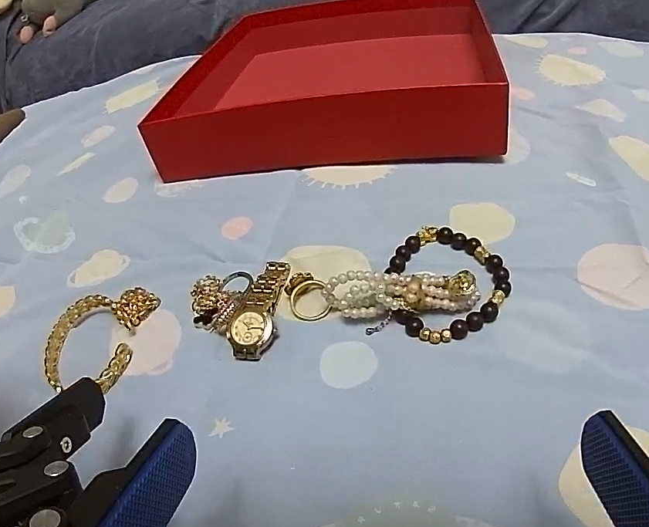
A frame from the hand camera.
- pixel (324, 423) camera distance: 178 mm
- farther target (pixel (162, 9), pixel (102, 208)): Pixel (162, 9)
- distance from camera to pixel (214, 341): 219 mm
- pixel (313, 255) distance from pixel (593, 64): 333 mm
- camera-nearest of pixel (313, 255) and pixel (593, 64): Pixel (313, 255)
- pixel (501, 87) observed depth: 239 mm
